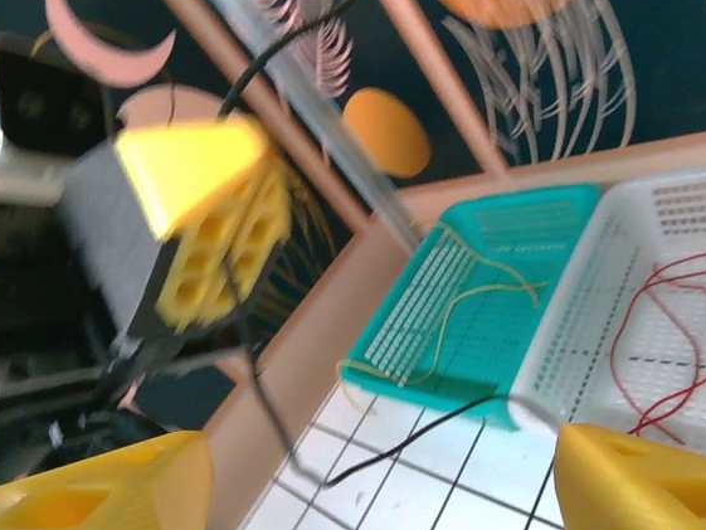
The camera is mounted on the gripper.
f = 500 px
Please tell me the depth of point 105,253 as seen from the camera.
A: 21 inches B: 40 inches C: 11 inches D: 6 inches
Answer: D
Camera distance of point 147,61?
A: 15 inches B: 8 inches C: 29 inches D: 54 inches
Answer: C
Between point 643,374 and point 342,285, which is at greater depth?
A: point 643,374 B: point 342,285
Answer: B
